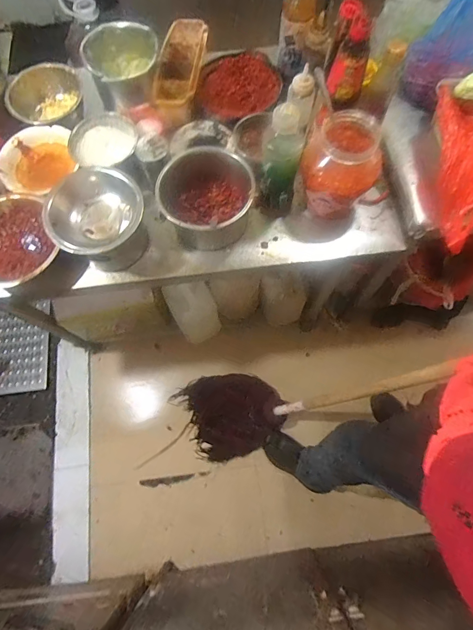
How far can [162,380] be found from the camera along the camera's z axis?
1403mm

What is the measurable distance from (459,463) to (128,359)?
129.6 centimetres

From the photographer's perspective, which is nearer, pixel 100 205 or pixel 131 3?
pixel 100 205

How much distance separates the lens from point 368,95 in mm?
660

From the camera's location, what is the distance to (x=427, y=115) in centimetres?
74.3

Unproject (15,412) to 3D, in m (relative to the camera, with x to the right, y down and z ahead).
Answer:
(-0.865, 0.384, 1.380)

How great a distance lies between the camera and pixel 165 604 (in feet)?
2.884

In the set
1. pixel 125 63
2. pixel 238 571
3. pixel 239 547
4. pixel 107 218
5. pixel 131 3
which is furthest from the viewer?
pixel 131 3

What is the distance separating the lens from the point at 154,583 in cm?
100.9

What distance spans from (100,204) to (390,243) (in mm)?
566

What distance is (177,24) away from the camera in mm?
780

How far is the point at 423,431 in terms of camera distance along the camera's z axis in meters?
0.669

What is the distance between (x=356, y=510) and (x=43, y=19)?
2.980 m

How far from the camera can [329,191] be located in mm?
616

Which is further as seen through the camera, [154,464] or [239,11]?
[239,11]

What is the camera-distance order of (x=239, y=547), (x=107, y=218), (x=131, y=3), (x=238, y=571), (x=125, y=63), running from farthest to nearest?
(x=131, y=3) > (x=239, y=547) > (x=238, y=571) > (x=125, y=63) > (x=107, y=218)

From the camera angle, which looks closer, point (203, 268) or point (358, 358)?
point (203, 268)

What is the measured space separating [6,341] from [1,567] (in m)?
0.805

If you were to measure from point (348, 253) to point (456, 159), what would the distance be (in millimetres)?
232

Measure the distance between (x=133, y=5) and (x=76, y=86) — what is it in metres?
0.918

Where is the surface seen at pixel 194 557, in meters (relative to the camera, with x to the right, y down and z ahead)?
(-0.141, 0.817, 1.192)

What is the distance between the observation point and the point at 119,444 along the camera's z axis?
1.346 m

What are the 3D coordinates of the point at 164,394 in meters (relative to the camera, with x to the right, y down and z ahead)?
(-0.280, 0.310, 1.379)
